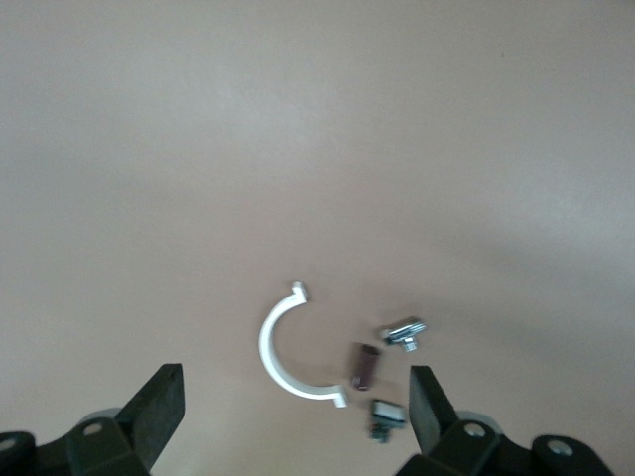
Please tell me the depth of the point at <402, 459> as seen from the camera. (Unit: cm) 59.9 centimeters.
Estimate the distance between the camera and the point at <399, 136>. (Unit: cm) 51.1 centimeters.
Which is farther out, the point at <422, 440> or the point at <150, 139>? The point at <150, 139>.
Please tell me the depth of the point at <366, 43> as seen from the camera. (Unit: cm) 49.3 centimeters.
Tell me whether the point at <258, 28> is closer to the camera than the point at <188, 328>. Yes or no? Yes.
